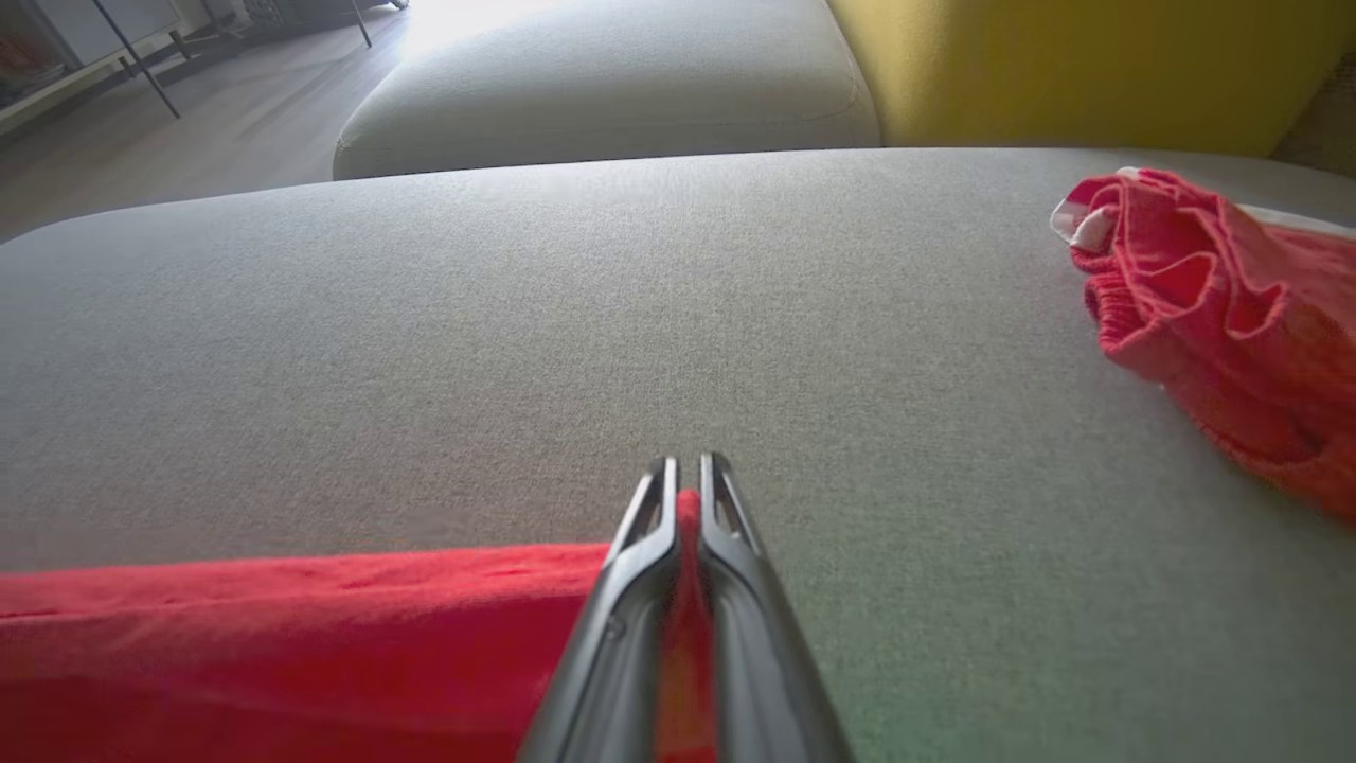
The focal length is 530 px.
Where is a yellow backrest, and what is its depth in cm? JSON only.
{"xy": [1189, 75], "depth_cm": 35.9}
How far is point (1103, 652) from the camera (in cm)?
13.3
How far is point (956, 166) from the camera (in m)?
0.308
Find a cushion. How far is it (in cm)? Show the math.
Position in the image: (605, 77)
Endpoints: (370, 94), (855, 65)
Span in the image = sqrt((855 - 370)^2 + (94 - 65)^2) = 486 px
Actual span: about 50.7 cm
Depth = focal length * actual span / span in the image = 530 * 50.7 / 486 = 55.3 cm
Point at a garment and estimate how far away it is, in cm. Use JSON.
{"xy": [1216, 293], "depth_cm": 14.6}
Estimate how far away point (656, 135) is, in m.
0.492
